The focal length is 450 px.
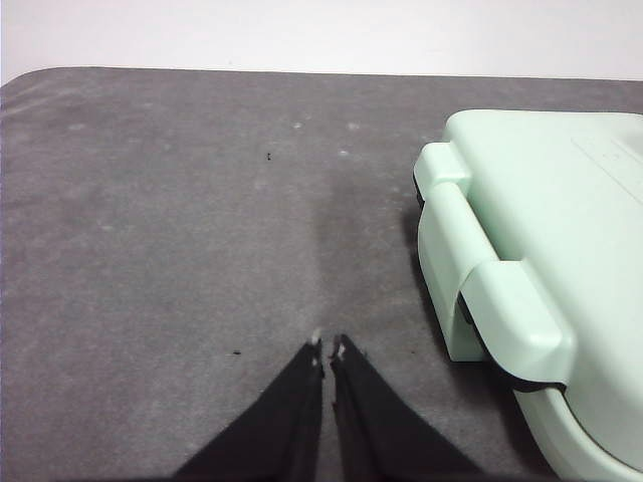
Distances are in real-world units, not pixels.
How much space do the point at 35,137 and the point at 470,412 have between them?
485mm

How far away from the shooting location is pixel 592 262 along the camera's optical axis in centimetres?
19.3

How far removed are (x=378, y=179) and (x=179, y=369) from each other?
0.252m

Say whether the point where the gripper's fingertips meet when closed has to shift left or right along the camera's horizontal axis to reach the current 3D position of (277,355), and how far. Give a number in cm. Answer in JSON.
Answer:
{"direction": "left", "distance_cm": 3.0}

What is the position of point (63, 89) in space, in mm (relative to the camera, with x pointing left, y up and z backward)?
(341, 195, -590)

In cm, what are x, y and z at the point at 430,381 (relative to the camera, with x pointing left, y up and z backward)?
(-5.5, -7.6, -24.8)

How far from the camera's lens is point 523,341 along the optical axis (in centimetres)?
17.3

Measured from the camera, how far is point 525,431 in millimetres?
226

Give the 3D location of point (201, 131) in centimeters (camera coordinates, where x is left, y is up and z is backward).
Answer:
(13.9, 12.1, -49.9)

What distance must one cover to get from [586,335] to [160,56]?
667mm

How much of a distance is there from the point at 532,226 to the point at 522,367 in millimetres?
71

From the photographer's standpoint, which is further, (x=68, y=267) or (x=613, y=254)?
(x=68, y=267)

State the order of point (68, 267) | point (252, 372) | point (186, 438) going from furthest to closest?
point (68, 267), point (252, 372), point (186, 438)

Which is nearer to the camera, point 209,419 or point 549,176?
point 209,419

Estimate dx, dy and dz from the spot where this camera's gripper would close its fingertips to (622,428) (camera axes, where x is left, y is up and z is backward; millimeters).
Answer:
(-96, -33, -29)

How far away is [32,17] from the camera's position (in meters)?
0.618

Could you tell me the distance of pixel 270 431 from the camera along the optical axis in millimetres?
78

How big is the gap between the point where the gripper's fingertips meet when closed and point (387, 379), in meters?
0.137

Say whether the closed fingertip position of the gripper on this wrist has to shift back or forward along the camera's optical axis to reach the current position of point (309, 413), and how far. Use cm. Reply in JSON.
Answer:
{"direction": "back", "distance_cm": 2.9}

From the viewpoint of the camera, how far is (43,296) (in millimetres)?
289

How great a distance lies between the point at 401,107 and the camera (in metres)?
0.576

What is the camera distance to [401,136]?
0.507 metres

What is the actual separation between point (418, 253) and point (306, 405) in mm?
229

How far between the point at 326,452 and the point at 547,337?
113 millimetres

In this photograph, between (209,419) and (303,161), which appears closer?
(209,419)

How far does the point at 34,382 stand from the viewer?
0.787 feet

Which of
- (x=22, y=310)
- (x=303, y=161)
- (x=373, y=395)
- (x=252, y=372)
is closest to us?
(x=373, y=395)
